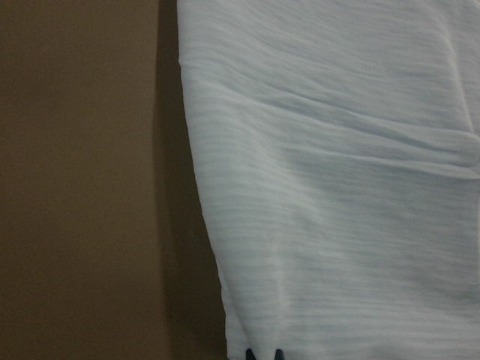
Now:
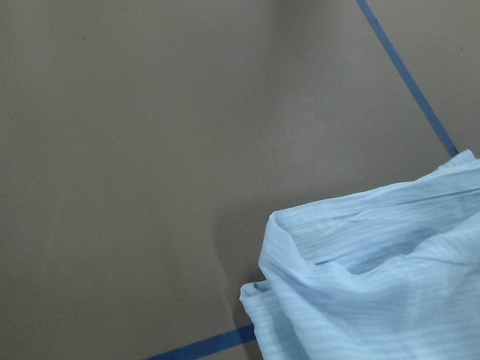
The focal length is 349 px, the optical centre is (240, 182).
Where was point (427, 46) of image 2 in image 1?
out of view
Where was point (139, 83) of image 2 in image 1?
out of view
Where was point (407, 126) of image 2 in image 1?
out of view
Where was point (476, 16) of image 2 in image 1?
out of view
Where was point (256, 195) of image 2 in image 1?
out of view
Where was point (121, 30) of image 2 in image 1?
out of view
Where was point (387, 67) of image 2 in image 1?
out of view
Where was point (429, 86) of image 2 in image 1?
out of view
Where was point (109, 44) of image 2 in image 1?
out of view
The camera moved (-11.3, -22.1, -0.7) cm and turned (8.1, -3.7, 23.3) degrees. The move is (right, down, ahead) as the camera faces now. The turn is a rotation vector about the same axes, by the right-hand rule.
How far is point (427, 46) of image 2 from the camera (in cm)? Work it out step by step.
Match in image 1: out of view, so can't triangulate
Estimated depth ≈ 34.8 cm
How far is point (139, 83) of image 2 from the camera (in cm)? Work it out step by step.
Match in image 1: out of view, so can't triangulate
Estimated depth ≈ 31.0 cm
